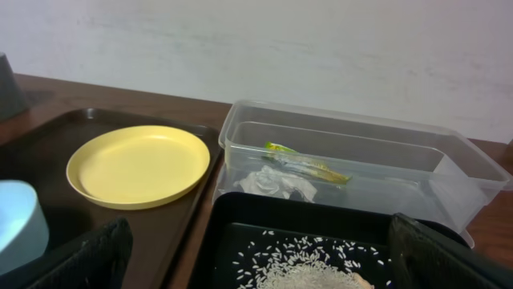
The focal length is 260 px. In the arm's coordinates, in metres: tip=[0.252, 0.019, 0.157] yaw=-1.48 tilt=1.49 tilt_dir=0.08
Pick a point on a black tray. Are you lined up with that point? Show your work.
Black tray: pixel (34, 156)
Going straight down, the gripper lands: below the image
Offset right in the image ≈ -0.310 m
Offset up in the image ≈ 0.252 m
Image right, in the arm's axes = (cos(yaw), sin(yaw)) = (cos(-1.48), sin(-1.48)) = (0.091, -0.996)
Image up, in the arm's axes = (-sin(yaw), cos(yaw)) = (0.996, 0.091)
Move = offset right × image right + offset up × image up = -0.310 × (0.091, -0.996) + 0.252 × (0.996, 0.091) = (0.223, 0.332) m
Target = tip + move = (0.252, 0.019) + (0.223, 0.332) = (0.475, 0.351) m
Length of the move = √(0.223² + 0.332²) = 0.400 m
Lined up (within 0.02 m)? 0.400 ≥ 0.02, so no
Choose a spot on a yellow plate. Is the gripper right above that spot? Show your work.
Yellow plate: pixel (138, 167)
Going straight down, the gripper lands: below the image
Offset right in the image ≈ -0.157 m
Offset up in the image ≈ 0.244 m
Image right, in the arm's axes = (cos(yaw), sin(yaw)) = (cos(-1.48), sin(-1.48)) = (0.091, -0.996)
Image up, in the arm's axes = (-sin(yaw), cos(yaw)) = (0.996, 0.091)
Move = offset right × image right + offset up × image up = -0.157 × (0.091, -0.996) + 0.244 × (0.996, 0.091) = (0.229, 0.179) m
Target = tip + move = (0.252, 0.019) + (0.229, 0.179) = (0.481, 0.198) m
Length of the move = √(0.229² + 0.179²) = 0.291 m
Lined up (within 0.02 m)? 0.291 ≥ 0.02, so no
